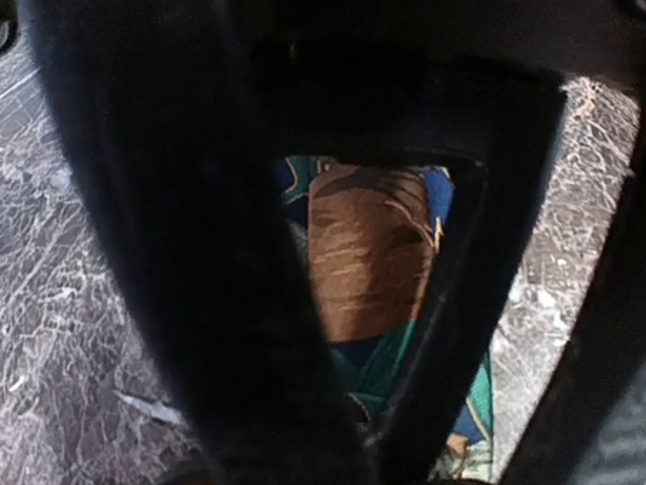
Is the point at (511, 179) farther from the camera than the point at (130, 341), or is it the other way around? the point at (130, 341)
Quick one: depth of the point at (91, 247)? around 14.4 centimetres
What's the z-distance of the point at (576, 243) from the camera? around 12.8 centimetres
Using depth, how far is the point at (511, 179) from the point at (130, 341)? around 10.6 centimetres
